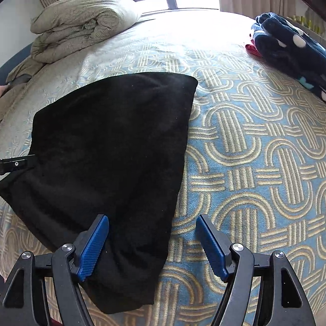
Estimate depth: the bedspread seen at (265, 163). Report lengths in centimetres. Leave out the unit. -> 13.7
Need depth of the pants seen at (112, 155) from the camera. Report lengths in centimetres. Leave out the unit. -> 14.3
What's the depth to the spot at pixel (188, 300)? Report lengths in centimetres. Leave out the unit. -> 8.7
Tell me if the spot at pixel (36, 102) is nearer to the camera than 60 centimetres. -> yes
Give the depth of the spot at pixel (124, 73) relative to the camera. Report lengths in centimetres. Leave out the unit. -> 28.5
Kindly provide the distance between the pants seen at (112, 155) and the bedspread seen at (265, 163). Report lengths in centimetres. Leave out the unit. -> 15.7
